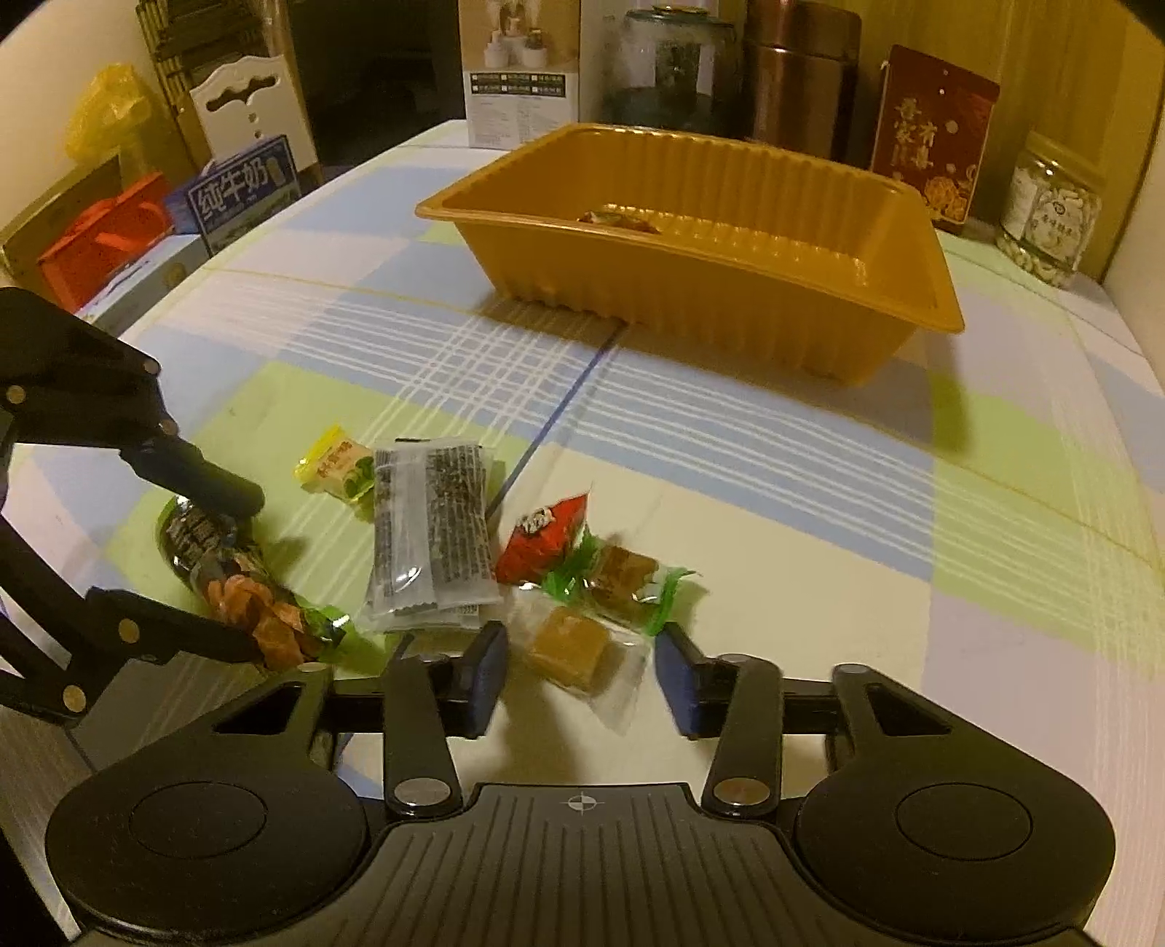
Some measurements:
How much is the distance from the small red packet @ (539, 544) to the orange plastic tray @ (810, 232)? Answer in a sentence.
The estimated distance from the orange plastic tray @ (810, 232) to the small red packet @ (539, 544) is 31.8 cm.
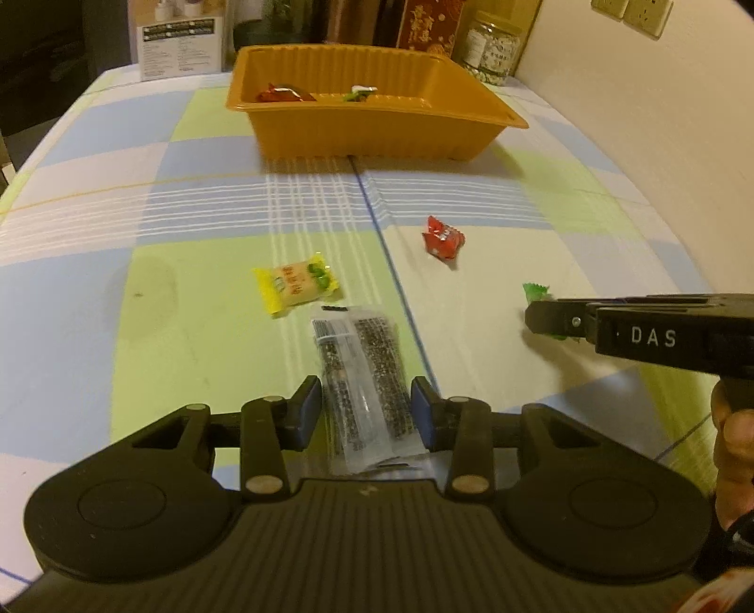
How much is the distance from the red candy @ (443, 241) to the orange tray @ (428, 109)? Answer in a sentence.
The estimated distance from the orange tray @ (428, 109) to the red candy @ (443, 241) is 11.8 cm.
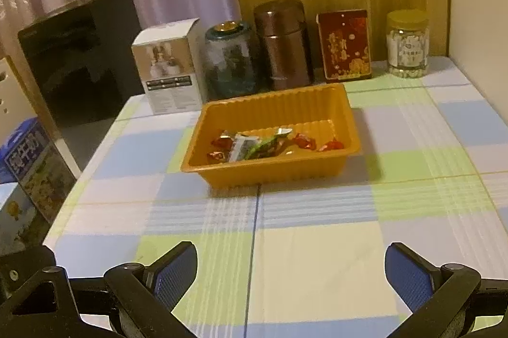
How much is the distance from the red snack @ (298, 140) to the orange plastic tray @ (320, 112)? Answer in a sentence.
The estimated distance from the orange plastic tray @ (320, 112) to the red snack @ (298, 140) is 8.9 cm.
